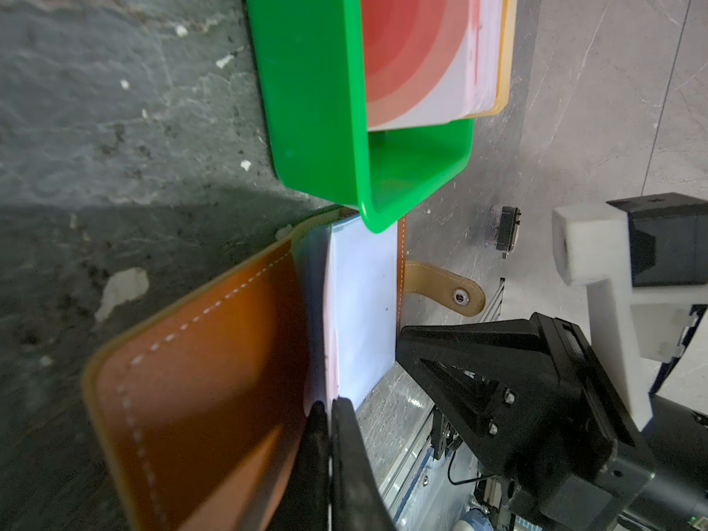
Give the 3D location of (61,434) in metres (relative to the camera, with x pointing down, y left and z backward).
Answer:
(0.035, 0.064, -0.062)

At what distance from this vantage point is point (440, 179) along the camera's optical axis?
11.5 centimetres

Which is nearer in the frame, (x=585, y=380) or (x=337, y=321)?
(x=337, y=321)

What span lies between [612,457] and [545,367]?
0.124 ft

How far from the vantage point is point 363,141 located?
0.219 feet

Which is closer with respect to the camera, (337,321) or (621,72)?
(337,321)

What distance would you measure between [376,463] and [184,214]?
0.708 feet

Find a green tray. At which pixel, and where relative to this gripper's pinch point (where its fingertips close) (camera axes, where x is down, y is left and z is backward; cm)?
(312, 115), offset (-8.2, 0.3, 2.4)

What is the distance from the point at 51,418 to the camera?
0.060 metres

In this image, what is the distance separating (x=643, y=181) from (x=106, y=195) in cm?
69.8

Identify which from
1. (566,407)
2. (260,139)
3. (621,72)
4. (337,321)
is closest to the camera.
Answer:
(260,139)

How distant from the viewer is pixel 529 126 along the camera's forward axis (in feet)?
1.865

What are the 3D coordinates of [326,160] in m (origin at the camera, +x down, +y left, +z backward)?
(-0.026, 0.007, -0.076)

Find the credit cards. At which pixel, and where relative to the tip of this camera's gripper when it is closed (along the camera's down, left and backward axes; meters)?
[423, 60], offset (-0.094, -0.025, 0.022)

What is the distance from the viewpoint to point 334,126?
0.223ft

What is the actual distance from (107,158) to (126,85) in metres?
0.015

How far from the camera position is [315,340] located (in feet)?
0.387

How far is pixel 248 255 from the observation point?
9.5 cm

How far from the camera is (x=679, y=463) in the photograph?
14.6 centimetres
